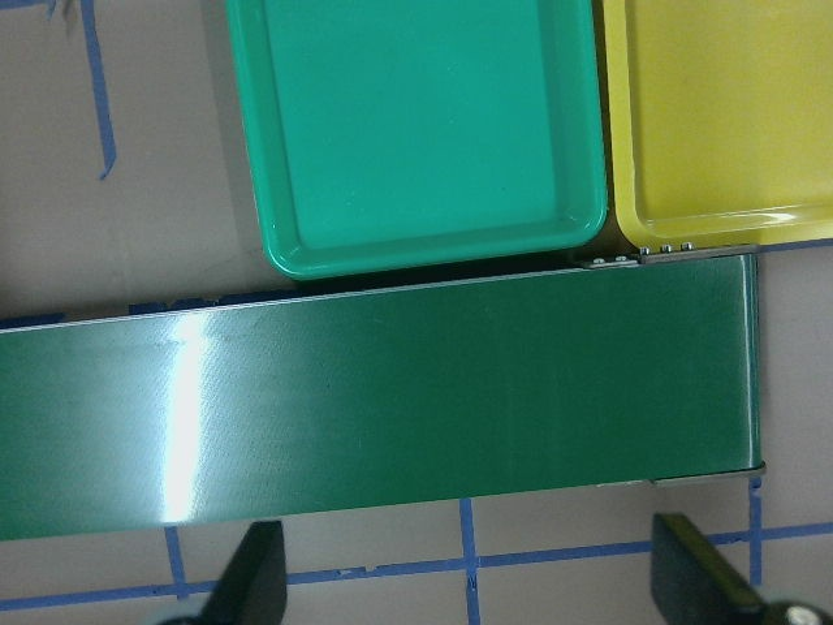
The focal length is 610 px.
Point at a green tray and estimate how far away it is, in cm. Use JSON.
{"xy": [426, 130], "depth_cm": 45.3}
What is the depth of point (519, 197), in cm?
46.0
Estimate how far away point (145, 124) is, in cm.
45.7
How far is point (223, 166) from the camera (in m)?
0.46
